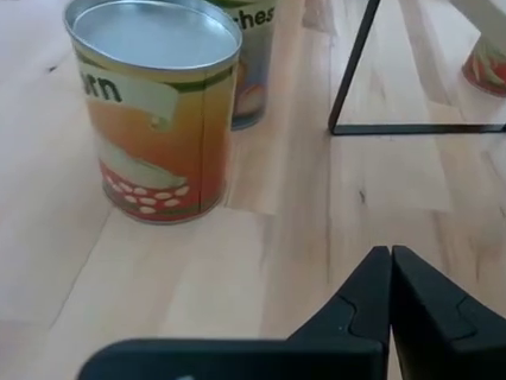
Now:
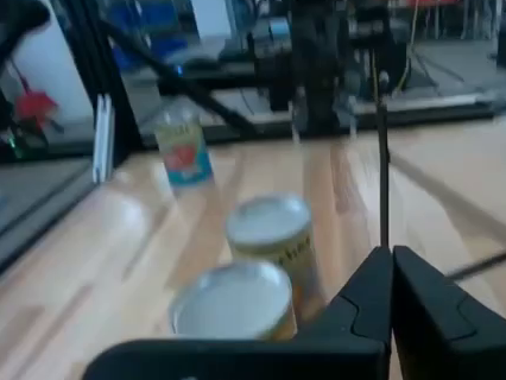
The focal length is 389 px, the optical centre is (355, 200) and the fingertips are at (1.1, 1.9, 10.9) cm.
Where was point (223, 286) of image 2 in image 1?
[152, 18]
